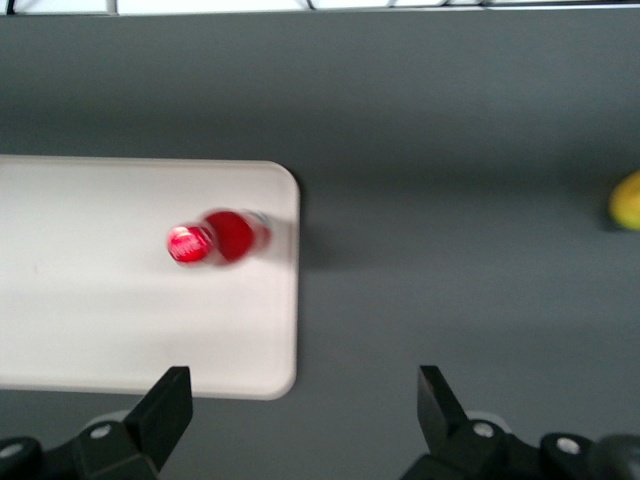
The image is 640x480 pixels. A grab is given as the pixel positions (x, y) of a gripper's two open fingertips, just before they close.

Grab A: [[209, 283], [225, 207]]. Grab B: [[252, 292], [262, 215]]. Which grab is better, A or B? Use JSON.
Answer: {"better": "A", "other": "misses"}

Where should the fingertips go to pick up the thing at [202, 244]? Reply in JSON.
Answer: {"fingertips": [[205, 208], [217, 276]]}

